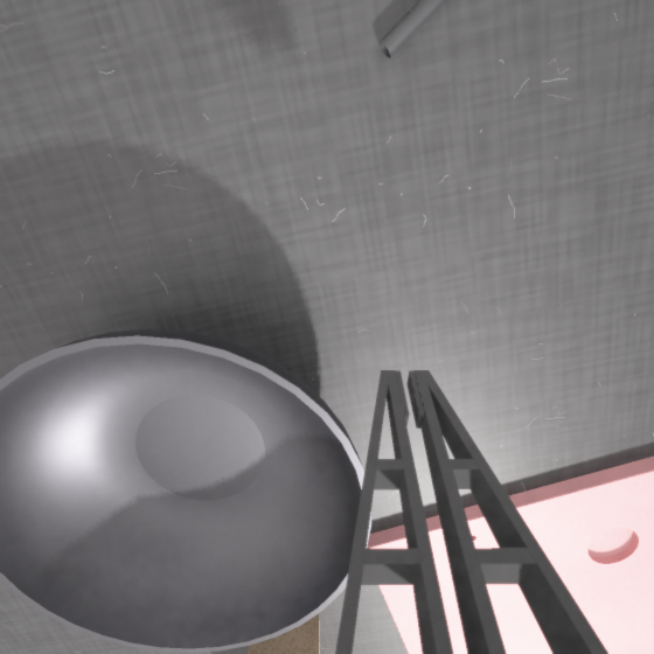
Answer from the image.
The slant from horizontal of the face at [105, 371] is 41°.
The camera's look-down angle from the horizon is 69°.
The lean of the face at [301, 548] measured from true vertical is 38°.
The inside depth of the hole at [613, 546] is 4 mm.
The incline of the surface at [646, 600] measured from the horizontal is 0°.
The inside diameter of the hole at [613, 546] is 30 mm.
